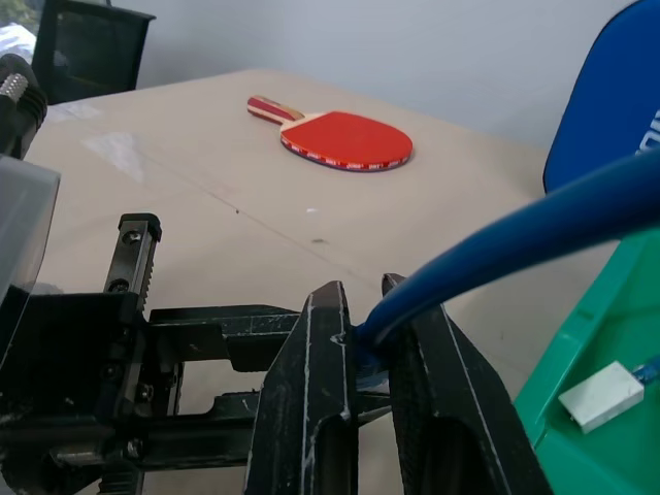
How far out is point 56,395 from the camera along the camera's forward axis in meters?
0.095

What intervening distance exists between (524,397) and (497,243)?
0.450ft

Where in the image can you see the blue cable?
(536,222)

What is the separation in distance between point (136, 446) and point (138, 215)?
81mm

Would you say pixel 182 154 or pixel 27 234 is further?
pixel 182 154

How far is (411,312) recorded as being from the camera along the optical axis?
2.54 inches

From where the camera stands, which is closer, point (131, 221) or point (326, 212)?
point (131, 221)

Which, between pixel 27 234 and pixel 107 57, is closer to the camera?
pixel 27 234

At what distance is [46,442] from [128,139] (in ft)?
1.403

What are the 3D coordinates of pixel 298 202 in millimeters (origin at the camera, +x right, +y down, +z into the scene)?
(-24, -40, 366)

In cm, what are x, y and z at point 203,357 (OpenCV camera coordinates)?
(-4.2, 3.8, 14.0)

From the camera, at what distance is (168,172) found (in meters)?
0.397

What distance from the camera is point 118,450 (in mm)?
103

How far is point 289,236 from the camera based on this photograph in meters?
0.322

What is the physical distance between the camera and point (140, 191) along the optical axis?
366 millimetres

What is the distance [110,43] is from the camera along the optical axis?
84.7 cm

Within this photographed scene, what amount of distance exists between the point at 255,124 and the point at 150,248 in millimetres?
408

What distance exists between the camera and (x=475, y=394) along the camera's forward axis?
0.200ft
